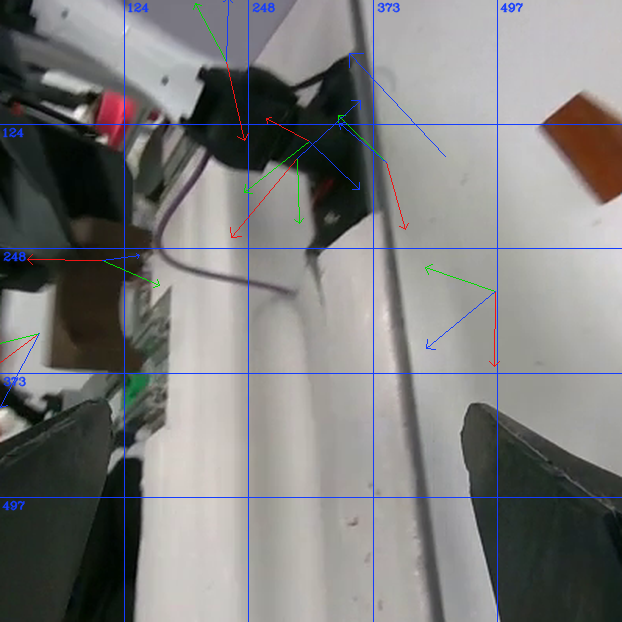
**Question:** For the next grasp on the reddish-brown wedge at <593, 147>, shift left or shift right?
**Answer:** right

